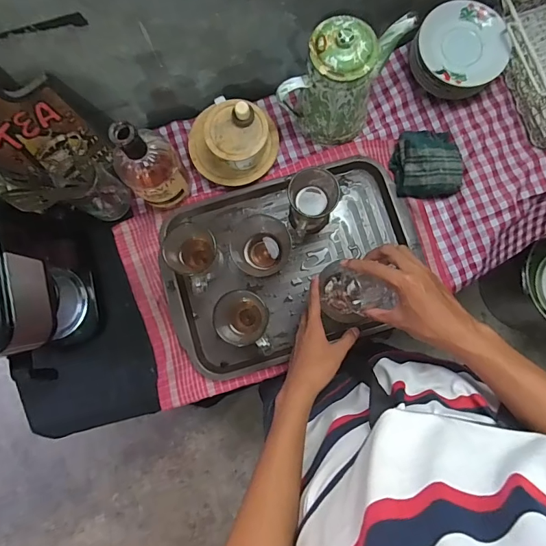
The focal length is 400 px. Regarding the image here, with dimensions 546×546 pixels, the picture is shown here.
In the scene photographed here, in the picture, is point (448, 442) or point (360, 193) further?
point (360, 193)

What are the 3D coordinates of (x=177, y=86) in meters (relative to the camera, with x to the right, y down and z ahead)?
(-0.161, -0.316, 0.672)

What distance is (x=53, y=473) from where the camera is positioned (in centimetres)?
144.5

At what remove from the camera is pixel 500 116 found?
681 millimetres

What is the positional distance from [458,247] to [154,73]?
22.77 inches

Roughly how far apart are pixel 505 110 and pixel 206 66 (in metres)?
0.52

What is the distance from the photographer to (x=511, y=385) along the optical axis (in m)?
0.39

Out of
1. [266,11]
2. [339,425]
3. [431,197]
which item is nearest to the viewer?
[339,425]

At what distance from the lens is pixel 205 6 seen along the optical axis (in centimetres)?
52.0

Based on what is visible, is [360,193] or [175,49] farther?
[360,193]

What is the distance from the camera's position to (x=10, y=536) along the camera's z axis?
1.41 m

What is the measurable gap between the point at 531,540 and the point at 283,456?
25.2cm

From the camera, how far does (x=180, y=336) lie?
27.56 inches

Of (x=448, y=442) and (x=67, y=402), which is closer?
(x=448, y=442)

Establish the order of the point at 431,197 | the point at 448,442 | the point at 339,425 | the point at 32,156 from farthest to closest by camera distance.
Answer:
the point at 431,197 > the point at 32,156 > the point at 339,425 > the point at 448,442

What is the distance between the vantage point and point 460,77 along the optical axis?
2.052 feet

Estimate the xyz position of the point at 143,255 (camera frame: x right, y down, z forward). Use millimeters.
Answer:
(-228, -32, 726)

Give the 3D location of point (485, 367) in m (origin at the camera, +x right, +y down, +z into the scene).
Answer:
(0.216, 0.095, 0.406)

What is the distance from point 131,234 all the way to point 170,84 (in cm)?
26.7

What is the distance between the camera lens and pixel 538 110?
635 millimetres

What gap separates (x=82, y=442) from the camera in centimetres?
140.7

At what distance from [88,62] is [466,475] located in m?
0.65
